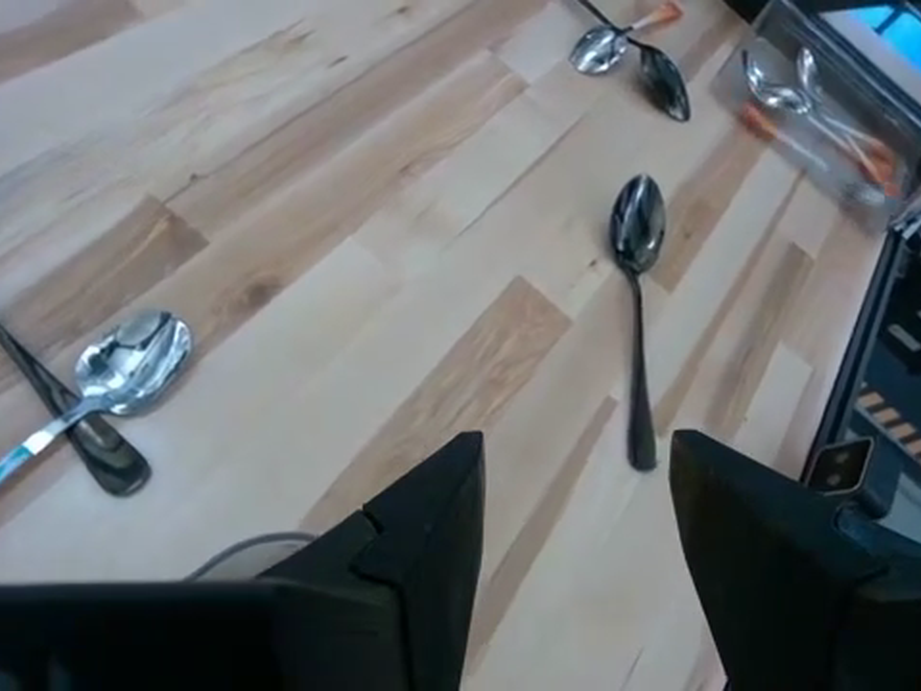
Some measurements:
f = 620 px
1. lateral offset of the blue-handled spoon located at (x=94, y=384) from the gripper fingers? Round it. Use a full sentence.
The horizontal offset in the image from the tool tip to the blue-handled spoon located at (x=94, y=384) is 20 cm to the left.
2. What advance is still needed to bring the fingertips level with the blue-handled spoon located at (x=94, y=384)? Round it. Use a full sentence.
Depth-wise, along the approach, the blue-handled spoon located at (x=94, y=384) lies in front of the fingers by 15 cm.
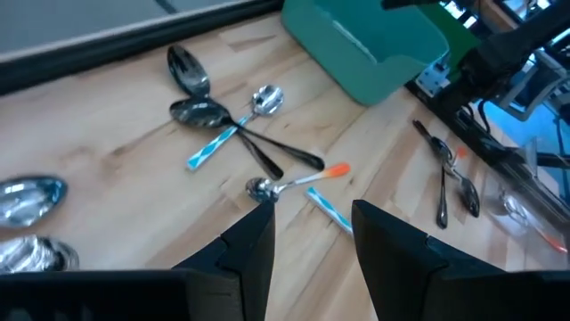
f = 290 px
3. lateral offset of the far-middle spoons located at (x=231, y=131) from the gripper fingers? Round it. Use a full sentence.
The horizontal offset in the image from the tool tip to the far-middle spoons located at (x=231, y=131) is 8 cm to the left.
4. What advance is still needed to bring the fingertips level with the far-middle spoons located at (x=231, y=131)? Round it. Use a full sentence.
Depth-wise, along the approach, the far-middle spoons located at (x=231, y=131) lies in front of the fingers by 24 cm.
